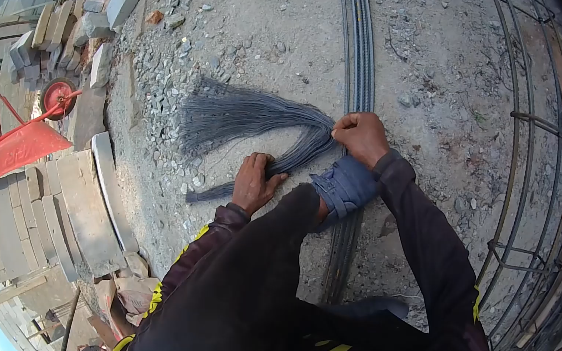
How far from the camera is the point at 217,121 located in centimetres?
55.9

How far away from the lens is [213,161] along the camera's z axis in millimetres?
607

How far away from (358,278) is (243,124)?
0.498 meters

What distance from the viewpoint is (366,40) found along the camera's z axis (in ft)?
1.294

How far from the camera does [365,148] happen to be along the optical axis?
33.5 cm

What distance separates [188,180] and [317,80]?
469mm

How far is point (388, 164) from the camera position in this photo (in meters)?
0.309

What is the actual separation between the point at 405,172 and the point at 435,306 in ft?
0.645

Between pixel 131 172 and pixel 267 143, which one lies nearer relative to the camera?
pixel 267 143

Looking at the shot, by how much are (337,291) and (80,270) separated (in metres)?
3.181

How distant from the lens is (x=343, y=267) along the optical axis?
521mm

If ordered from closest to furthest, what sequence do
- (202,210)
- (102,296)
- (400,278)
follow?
(400,278) < (202,210) < (102,296)

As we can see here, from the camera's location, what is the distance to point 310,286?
592 mm

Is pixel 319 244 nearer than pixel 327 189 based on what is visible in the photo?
No

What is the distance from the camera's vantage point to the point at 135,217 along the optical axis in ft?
2.641

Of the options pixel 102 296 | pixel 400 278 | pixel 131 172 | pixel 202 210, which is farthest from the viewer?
pixel 102 296

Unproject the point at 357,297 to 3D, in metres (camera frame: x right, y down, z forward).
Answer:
(0.224, 0.339, 0.550)

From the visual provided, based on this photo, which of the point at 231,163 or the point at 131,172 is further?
the point at 131,172

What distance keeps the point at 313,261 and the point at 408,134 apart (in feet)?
1.305

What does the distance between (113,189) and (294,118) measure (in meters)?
0.853

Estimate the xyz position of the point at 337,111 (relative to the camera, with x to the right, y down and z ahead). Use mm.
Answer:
(121, -137, 459)

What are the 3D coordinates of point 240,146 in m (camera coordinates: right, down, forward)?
(-0.100, -0.073, 0.558)

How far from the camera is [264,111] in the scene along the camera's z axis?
1.616 feet
